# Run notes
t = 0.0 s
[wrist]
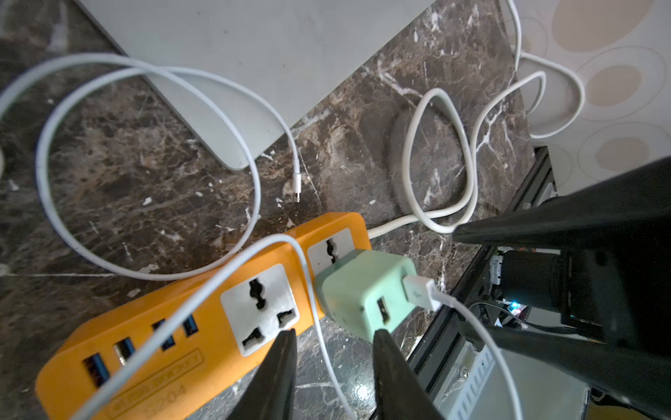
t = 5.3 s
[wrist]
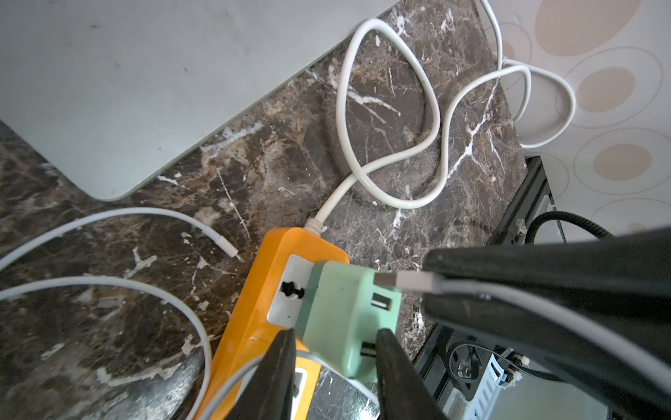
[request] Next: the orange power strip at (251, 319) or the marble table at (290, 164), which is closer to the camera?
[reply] The orange power strip
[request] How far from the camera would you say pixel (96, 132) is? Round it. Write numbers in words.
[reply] Ten centimetres
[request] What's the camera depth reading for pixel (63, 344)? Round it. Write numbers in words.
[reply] Ten centimetres
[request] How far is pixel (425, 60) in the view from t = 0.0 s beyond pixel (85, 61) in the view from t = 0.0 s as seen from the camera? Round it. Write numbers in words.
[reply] Fifteen centimetres
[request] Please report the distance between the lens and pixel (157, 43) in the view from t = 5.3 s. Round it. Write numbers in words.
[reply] Twelve centimetres
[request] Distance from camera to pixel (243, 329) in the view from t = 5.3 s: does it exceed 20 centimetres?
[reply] No
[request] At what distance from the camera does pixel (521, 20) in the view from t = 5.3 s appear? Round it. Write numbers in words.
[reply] Thirty-eight centimetres
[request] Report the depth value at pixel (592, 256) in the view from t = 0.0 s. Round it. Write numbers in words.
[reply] Thirteen centimetres
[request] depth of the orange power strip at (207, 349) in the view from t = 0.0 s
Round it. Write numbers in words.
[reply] Eleven centimetres
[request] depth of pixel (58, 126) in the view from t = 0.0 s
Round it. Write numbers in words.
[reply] Eleven centimetres
